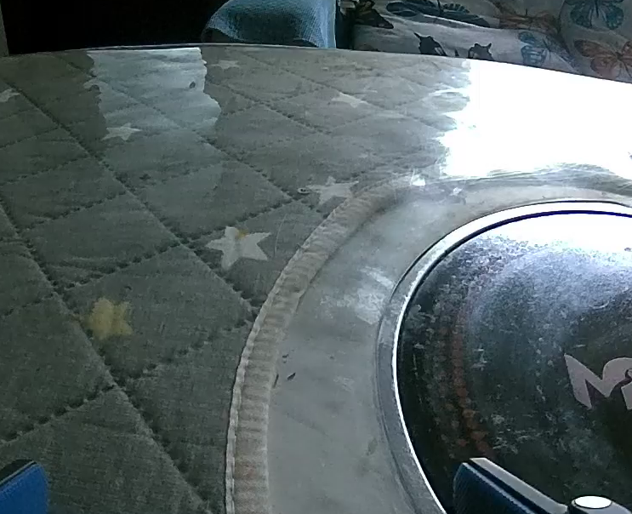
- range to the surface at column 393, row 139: 13.0 in
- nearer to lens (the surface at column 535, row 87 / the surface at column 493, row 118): the surface at column 493, row 118
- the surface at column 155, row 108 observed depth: 14.4 in
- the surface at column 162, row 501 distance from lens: 5.7 in
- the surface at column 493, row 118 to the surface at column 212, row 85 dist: 7.1 in
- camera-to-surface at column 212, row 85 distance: 15.8 in
